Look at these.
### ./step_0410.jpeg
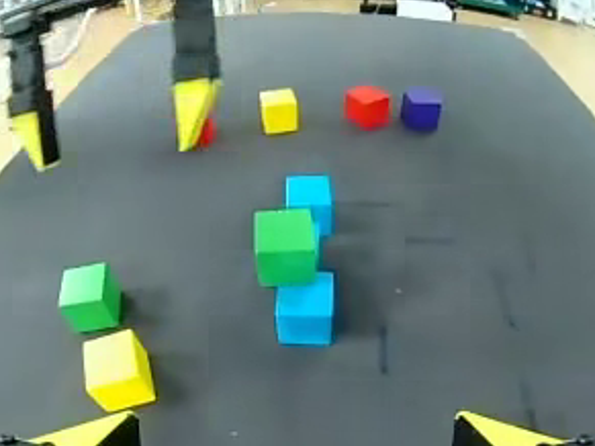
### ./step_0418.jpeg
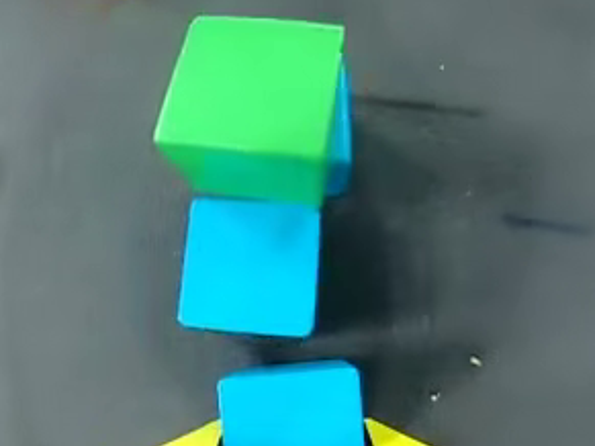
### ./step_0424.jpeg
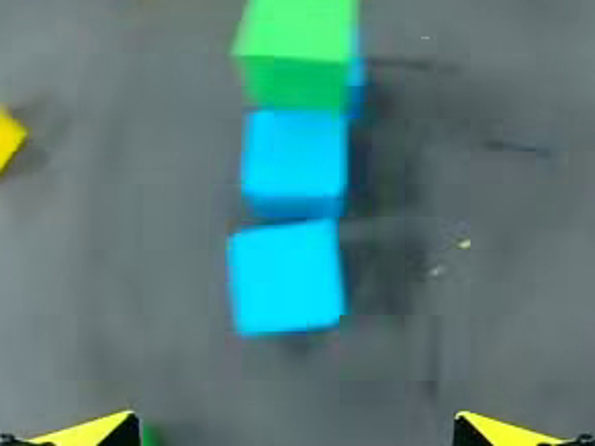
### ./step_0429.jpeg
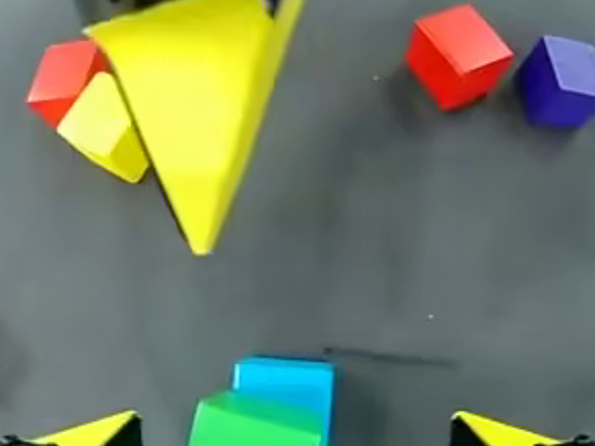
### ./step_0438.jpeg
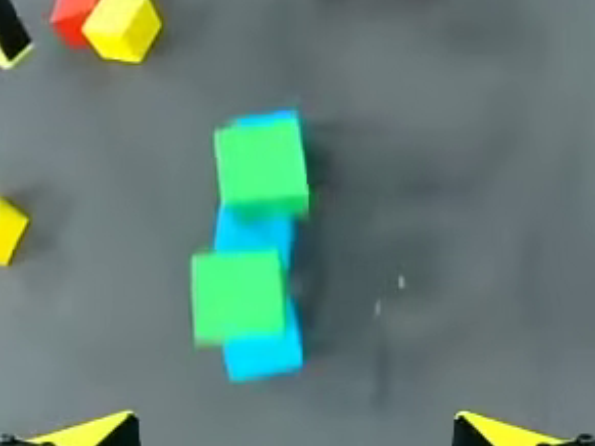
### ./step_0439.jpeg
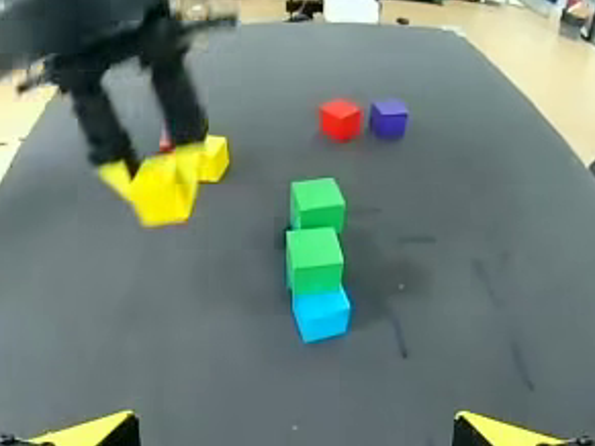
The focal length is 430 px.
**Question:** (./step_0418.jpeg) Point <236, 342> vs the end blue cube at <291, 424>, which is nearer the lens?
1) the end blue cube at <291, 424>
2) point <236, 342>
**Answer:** 1

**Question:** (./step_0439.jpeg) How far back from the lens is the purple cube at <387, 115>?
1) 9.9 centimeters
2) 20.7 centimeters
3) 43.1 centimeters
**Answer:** 3

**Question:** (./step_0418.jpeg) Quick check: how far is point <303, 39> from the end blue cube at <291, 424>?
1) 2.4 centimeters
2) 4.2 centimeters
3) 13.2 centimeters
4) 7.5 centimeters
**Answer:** 4

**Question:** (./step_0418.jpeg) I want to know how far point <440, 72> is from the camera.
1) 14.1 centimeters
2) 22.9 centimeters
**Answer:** 1

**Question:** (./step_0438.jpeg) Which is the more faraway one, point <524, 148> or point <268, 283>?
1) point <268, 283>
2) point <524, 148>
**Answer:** 2

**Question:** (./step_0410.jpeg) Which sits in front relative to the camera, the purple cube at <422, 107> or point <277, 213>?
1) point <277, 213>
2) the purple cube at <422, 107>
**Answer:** 1

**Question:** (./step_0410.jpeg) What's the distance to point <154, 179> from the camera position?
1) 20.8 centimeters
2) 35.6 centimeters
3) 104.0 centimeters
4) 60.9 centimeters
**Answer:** 2

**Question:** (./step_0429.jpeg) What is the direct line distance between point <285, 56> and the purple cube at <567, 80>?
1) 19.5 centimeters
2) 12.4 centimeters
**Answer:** 2

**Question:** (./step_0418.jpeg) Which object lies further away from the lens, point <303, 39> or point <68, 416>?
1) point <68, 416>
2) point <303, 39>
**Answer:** 1

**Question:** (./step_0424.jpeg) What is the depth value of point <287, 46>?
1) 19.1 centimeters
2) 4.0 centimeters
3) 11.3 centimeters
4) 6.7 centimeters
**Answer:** 3

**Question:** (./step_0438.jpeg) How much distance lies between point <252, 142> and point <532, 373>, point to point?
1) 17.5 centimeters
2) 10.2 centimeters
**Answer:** 1

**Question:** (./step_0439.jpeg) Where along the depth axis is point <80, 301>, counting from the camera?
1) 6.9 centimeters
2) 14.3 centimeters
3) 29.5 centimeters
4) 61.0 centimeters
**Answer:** 3

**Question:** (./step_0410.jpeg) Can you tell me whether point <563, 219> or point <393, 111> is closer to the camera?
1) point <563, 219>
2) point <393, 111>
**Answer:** 1

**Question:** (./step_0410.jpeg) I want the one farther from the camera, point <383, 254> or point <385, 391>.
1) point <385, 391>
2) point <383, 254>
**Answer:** 2

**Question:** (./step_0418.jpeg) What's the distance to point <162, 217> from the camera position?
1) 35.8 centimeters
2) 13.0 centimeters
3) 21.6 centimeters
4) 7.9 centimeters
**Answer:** 2

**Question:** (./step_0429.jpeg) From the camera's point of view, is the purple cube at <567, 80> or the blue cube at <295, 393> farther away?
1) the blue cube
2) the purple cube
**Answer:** 2

